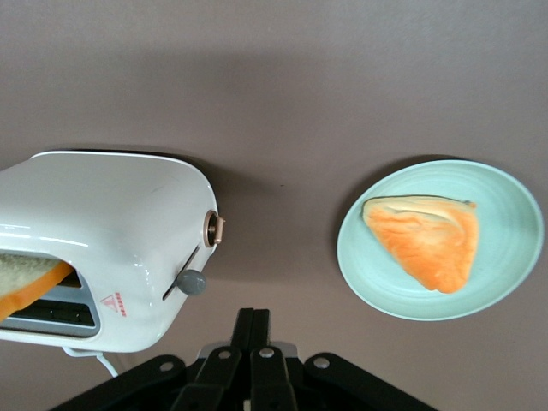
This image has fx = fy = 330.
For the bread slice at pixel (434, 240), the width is 102 mm.
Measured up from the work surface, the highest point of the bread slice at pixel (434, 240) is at 48 mm.
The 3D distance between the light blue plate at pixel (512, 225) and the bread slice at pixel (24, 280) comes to 440 mm.
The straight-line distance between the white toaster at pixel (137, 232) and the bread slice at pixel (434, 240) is 269 mm.
